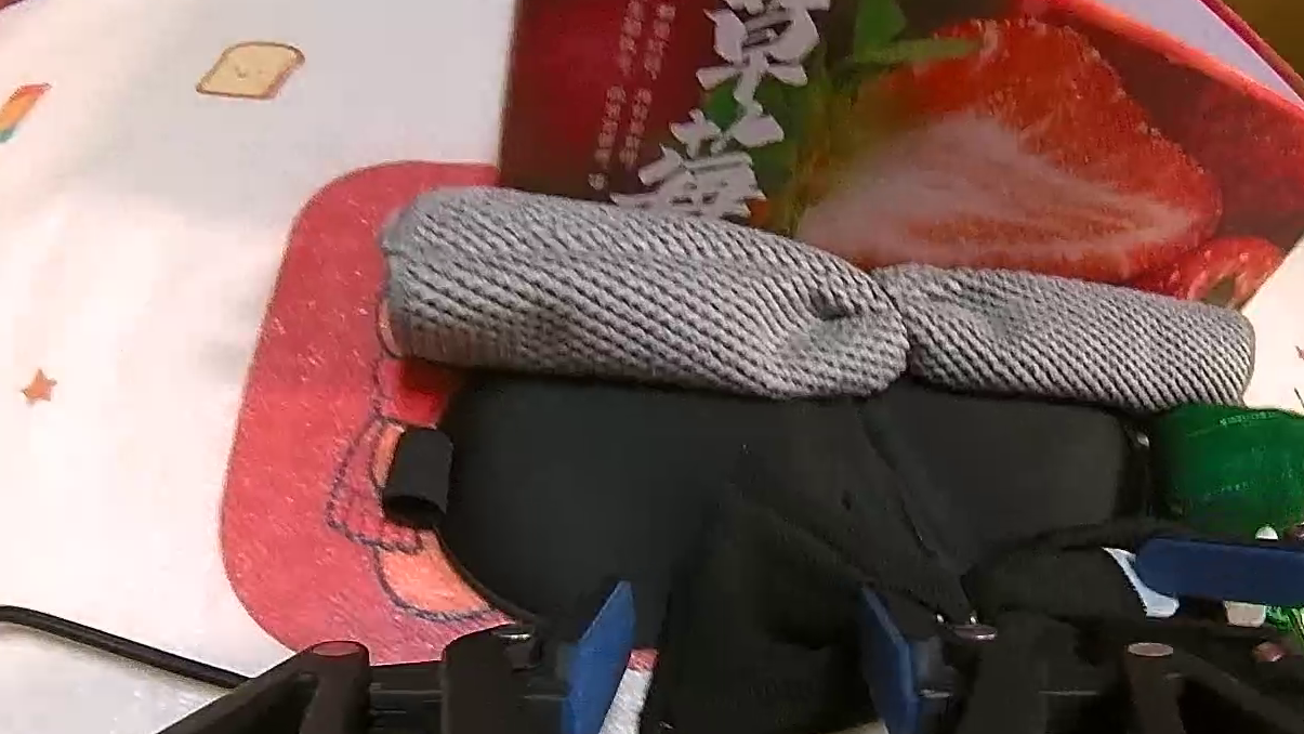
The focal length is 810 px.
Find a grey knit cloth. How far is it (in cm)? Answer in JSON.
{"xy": [650, 290], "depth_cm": 19.7}
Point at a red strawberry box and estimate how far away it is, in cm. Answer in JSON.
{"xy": [898, 107], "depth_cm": 20.7}
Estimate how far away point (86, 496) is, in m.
0.155
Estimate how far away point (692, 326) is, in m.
0.203
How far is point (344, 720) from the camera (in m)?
0.075
